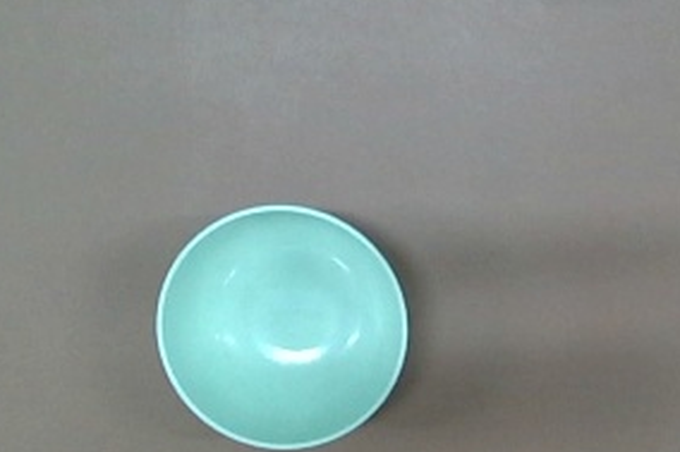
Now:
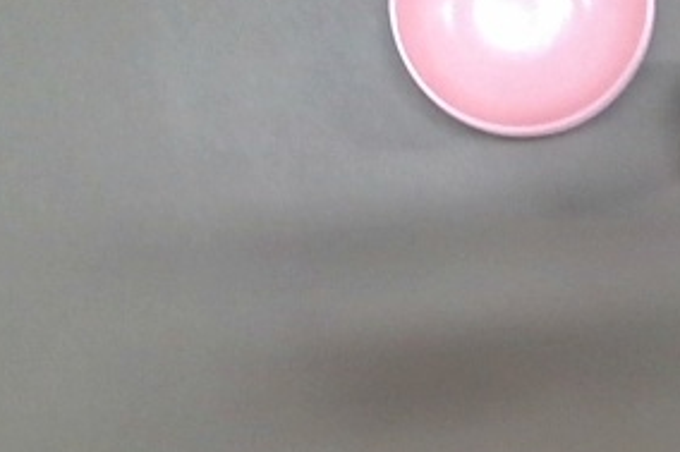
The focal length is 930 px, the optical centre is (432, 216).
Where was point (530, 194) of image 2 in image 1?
out of view
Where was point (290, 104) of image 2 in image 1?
out of view
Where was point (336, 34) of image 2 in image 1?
out of view
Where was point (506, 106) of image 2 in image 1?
out of view
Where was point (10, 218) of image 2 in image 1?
out of view
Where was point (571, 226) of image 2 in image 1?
[572, 13]
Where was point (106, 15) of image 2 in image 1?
out of view
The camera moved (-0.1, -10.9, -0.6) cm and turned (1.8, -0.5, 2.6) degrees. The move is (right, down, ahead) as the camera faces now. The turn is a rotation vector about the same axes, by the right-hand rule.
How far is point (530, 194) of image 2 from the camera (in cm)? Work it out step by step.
Match in image 1: out of view, so can't triangulate
Depth by eye: about 53.9 cm
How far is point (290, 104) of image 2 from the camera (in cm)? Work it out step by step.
Match in image 1: out of view, so can't triangulate
Depth by eye: about 53.4 cm
